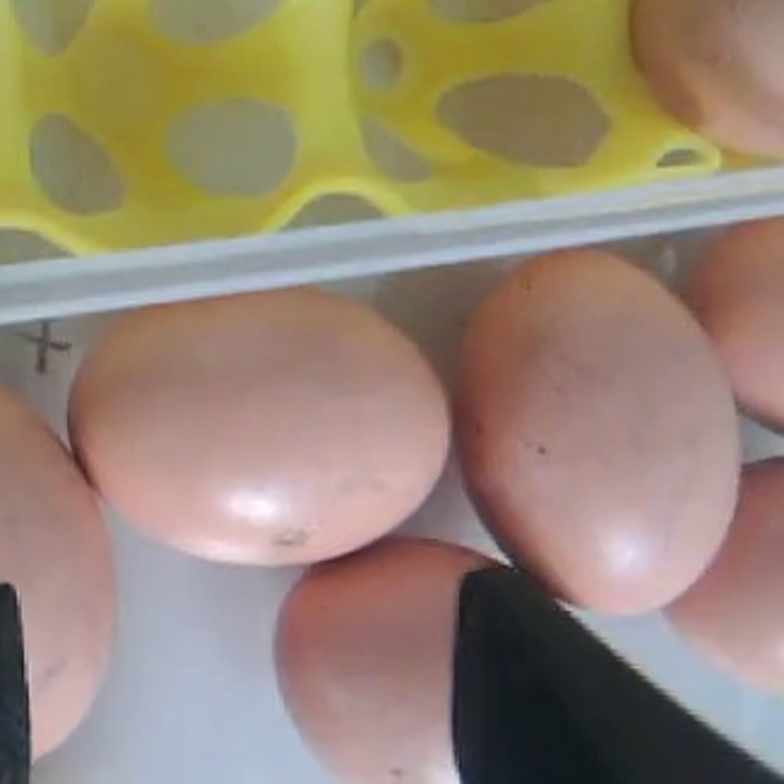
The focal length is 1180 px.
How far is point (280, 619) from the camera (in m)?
0.193
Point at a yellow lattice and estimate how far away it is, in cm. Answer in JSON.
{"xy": [431, 61], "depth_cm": 19.6}
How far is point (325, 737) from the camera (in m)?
0.180
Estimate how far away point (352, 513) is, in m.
0.166
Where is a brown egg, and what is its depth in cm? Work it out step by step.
Location: (270, 426)
Opposite edges: (77, 455), (446, 405)
Size in the image = sqrt((446 - 77)^2 + (455 - 405)^2) = 372 px
Real size: about 5.6 cm
Depth = focal length * real size / size in the image = 1180 * 5.6 / 372 = 17.8 cm
